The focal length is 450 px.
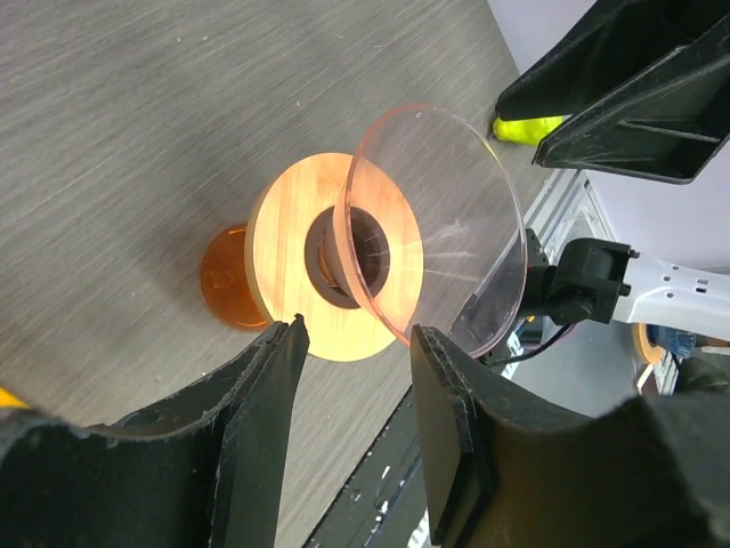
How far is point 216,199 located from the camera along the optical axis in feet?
1.168

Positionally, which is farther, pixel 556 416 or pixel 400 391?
pixel 400 391

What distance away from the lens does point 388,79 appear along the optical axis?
482mm

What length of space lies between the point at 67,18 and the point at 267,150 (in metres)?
0.159

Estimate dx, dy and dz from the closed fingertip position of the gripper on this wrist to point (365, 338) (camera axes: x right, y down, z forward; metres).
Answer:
(0.003, 0.018, 0.112)

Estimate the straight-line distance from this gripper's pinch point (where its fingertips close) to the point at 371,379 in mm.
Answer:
303

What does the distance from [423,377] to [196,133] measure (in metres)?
0.305

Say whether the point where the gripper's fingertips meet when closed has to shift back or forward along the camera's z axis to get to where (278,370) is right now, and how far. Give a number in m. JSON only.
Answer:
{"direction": "back", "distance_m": 0.036}

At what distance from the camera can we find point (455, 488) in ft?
0.282

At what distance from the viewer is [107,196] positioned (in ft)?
1.009

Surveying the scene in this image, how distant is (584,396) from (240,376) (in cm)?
72.9

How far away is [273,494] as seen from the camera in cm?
10.9

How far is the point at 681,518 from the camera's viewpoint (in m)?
0.032

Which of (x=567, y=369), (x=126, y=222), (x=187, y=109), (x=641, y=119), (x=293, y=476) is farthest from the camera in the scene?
(x=567, y=369)

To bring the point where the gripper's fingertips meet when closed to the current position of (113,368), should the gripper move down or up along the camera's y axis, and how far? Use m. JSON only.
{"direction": "down", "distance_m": 0.045}

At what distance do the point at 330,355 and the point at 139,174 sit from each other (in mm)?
201

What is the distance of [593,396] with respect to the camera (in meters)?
0.719

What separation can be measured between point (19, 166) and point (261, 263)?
185mm

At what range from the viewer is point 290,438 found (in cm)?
38.3

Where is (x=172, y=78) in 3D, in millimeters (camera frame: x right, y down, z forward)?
(-148, -152, 340)

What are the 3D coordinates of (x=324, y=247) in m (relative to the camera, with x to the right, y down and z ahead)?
(-0.023, -0.016, 0.248)

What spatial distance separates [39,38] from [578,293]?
0.506 meters

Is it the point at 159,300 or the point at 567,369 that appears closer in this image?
the point at 159,300

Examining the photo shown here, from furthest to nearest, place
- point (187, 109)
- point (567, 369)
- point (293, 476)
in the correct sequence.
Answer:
point (567, 369)
point (293, 476)
point (187, 109)

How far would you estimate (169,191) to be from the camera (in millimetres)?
334

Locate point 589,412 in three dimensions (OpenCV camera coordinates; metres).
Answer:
(0.355, 0.217, 0.706)
